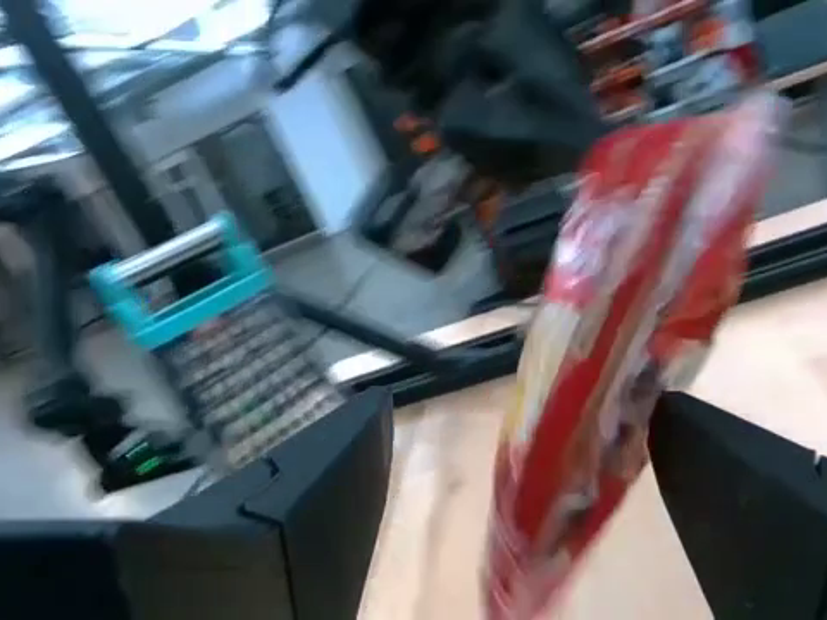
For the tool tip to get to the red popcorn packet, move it 2 cm to the right, 3 cm up and 0 cm forward.
